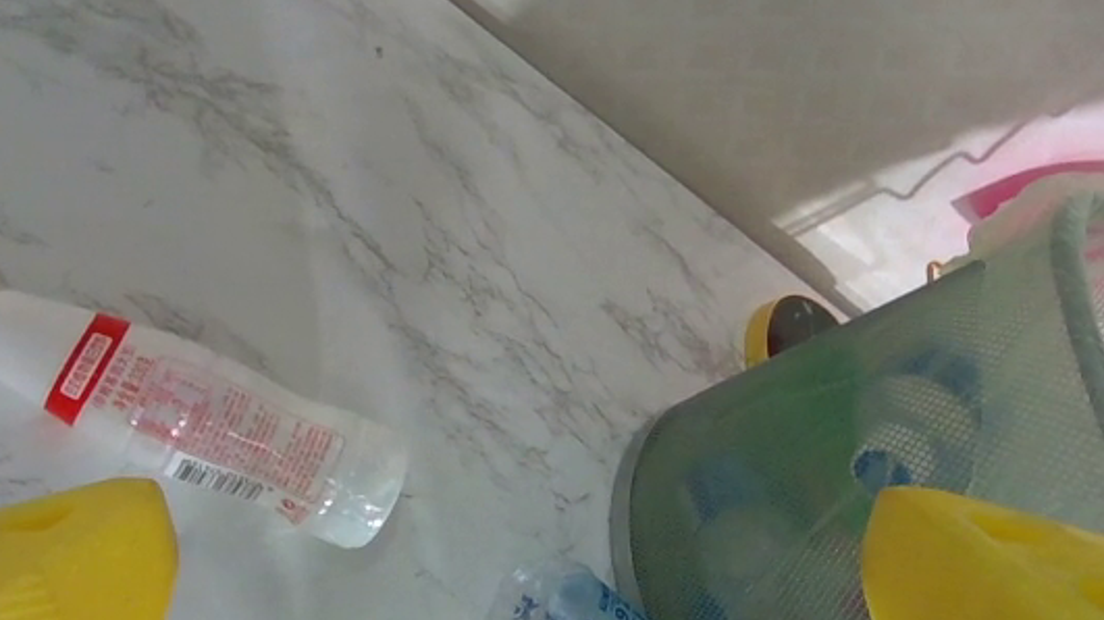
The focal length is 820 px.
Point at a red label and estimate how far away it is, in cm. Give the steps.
Location: (100, 342)
Edge pixels: (56, 417), (113, 317)
Apparent size = sqrt((113 - 56)^2 + (417 - 317)^2) = 115 px
Actual size ≈ 4.3 cm
Distance from the camera = focal length * actual size / apparent size = 820 * 4.3 / 115 = 30.7 cm
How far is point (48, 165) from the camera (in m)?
0.376
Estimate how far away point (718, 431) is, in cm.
46.3
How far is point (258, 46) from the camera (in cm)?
48.1
